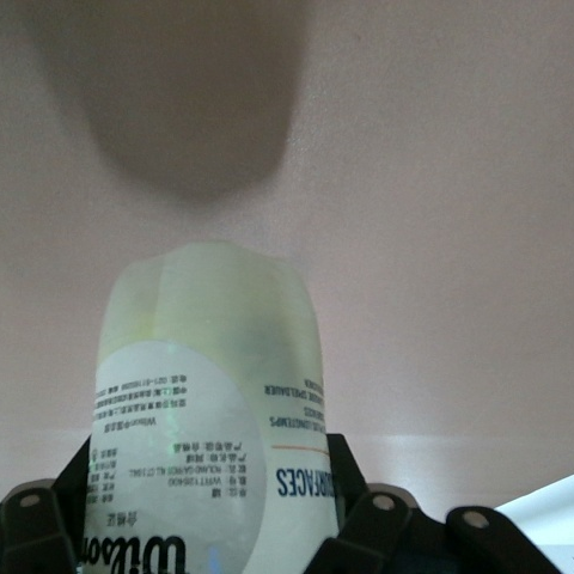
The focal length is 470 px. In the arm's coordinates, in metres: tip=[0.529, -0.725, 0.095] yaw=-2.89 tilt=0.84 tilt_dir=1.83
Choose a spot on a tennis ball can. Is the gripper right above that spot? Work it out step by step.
Tennis ball can: at (208, 419)
Spot straight below the gripper: (221, 255)
Gap right in the picture ≈ 0.001 m
Gap up in the picture ≈ 0.057 m, ignoring height (the point only appears below the landing spot because of the viewpoint)
Picture right, in the arm's axes = (cos(yaw), sin(yaw)) = (cos(-2.89), sin(-2.89)) = (-0.969, -0.249)
Picture up, in the arm's axes = (-sin(yaw), cos(yaw)) = (0.249, -0.969)
Move = gap right × picture right + gap up × picture up = 0.001 × (-0.969, -0.249) + 0.057 × (0.249, -0.969) = (0.013, -0.055) m
Target = tip + move = (0.529, -0.725) + (0.013, -0.055) = (0.542, -0.780) m
Length of the move = √(0.013² + (-0.055)²) = 0.057 m
Lined up (within 0.02 m)? 0.057 ≥ 0.02, so no
